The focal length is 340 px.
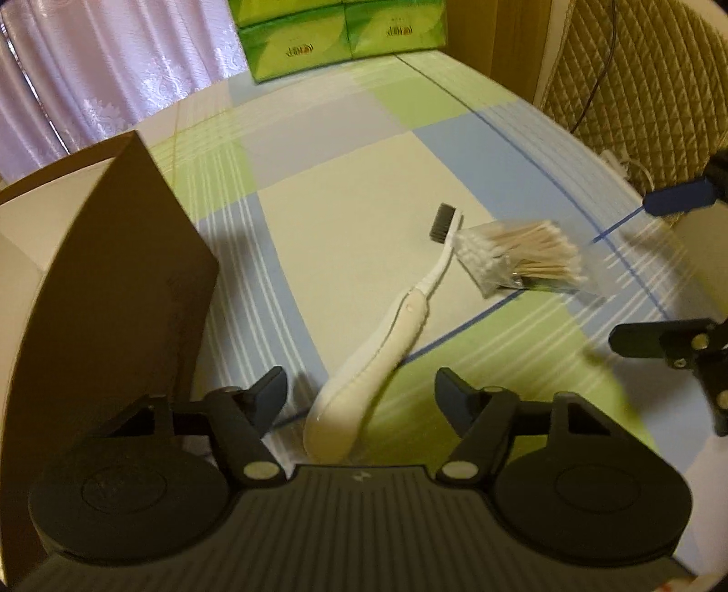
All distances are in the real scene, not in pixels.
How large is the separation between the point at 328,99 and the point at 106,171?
274 millimetres

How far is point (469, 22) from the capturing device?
0.494 m

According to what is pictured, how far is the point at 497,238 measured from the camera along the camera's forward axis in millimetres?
182

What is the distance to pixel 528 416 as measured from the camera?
83 mm

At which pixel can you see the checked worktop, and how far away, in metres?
[346, 150], 0.273 metres

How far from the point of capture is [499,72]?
2.040ft

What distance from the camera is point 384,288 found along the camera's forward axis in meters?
0.204

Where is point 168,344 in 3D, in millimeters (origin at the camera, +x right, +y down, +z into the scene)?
(-106, 28, 161)

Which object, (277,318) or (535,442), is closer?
(535,442)

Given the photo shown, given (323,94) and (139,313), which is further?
(323,94)

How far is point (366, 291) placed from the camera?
0.670 feet

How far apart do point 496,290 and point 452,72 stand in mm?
305

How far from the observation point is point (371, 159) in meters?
0.264

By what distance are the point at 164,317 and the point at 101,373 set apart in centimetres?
5.4

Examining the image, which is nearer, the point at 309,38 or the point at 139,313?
the point at 139,313

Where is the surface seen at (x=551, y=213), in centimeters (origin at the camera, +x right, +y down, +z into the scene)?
(14.0, -6.0, 22.3)

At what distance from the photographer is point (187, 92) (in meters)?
0.987

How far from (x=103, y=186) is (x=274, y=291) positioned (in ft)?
0.407
